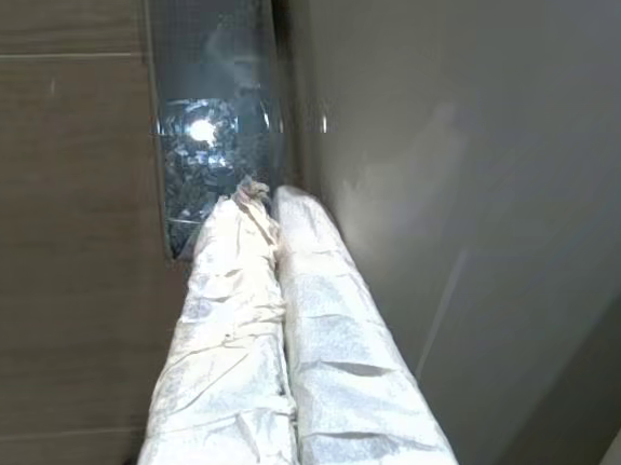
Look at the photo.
The range from the camera to pixel 76,48 is 13.7 in.
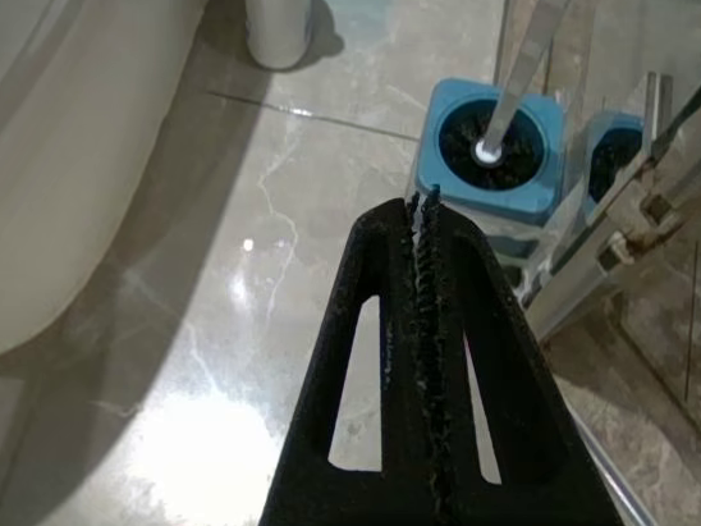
The range from the camera to the holder at 493,201 is 23.3 in.
